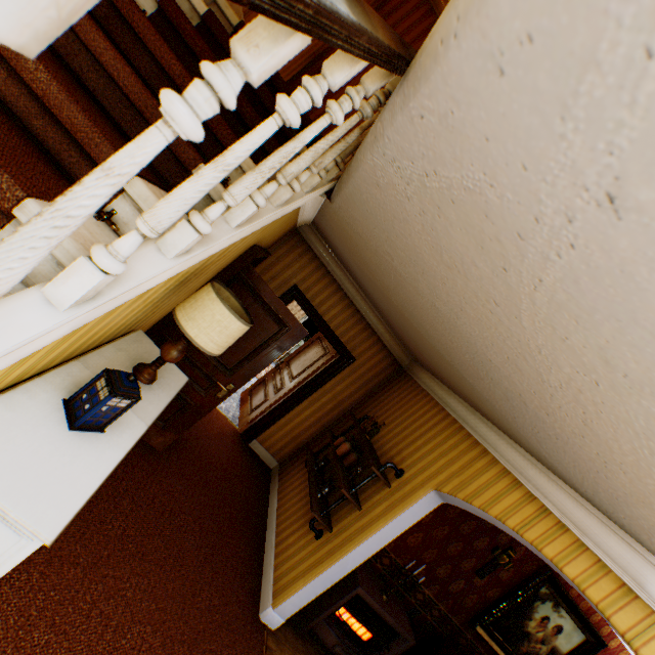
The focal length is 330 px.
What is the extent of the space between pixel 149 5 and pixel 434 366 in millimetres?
4092

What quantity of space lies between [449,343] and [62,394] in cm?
249

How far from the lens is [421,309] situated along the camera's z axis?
2.69 m

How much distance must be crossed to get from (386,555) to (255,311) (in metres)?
3.68

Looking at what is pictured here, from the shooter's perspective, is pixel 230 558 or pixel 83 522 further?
pixel 230 558

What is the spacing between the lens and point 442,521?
14.4ft

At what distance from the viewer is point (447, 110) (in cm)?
89

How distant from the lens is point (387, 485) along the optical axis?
377 cm

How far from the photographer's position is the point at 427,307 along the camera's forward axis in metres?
2.48

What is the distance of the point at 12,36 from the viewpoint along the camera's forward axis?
0.28 meters

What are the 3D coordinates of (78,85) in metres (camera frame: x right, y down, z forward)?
(-1.13, -1.10, 1.49)

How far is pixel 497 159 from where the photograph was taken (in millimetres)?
858

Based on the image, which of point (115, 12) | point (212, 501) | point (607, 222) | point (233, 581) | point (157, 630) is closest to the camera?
point (607, 222)

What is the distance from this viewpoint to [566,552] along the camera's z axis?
7.42 ft

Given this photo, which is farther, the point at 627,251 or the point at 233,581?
the point at 233,581

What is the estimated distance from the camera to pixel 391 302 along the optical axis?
3650mm

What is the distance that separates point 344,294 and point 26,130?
4.45 meters

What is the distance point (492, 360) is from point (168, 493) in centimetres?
354

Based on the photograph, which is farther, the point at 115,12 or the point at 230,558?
the point at 230,558

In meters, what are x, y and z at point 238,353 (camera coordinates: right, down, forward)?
(-1.00, 0.29, 3.69)

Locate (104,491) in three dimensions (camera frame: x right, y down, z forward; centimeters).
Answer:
(-201, 149, 296)

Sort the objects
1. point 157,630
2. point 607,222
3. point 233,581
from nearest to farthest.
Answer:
point 607,222, point 157,630, point 233,581

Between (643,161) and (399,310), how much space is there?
300cm
